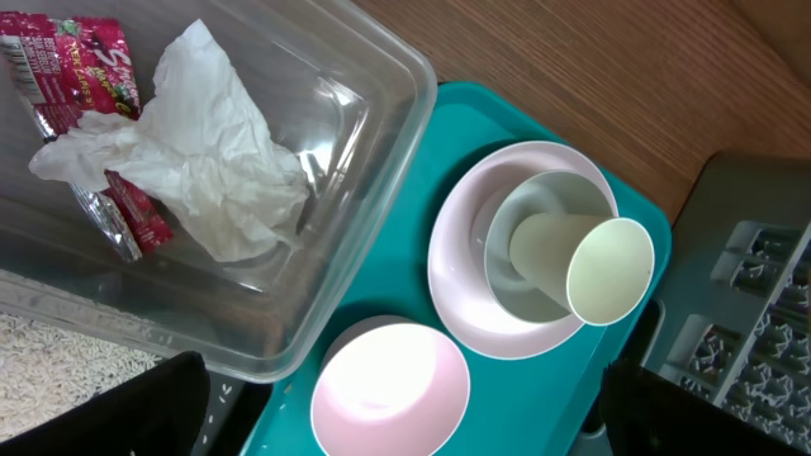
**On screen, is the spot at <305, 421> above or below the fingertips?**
Below.

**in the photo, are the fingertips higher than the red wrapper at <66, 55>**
No.

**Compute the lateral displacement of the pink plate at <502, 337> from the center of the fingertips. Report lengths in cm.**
8.5 cm to the right.

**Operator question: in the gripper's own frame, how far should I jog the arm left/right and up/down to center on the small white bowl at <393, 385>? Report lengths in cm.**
1.1 cm to the left / 19.3 cm down.

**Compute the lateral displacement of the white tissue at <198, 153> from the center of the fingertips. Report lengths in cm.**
12.3 cm to the left.

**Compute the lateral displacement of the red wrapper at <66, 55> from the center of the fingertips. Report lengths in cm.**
18.3 cm to the left.

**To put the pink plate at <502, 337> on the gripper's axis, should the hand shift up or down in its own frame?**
Down.

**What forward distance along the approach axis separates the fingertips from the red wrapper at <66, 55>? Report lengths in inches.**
6.6 in.

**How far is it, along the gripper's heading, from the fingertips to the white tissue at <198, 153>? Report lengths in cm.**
16.5 cm.

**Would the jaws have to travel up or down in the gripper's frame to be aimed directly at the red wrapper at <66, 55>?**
Up.

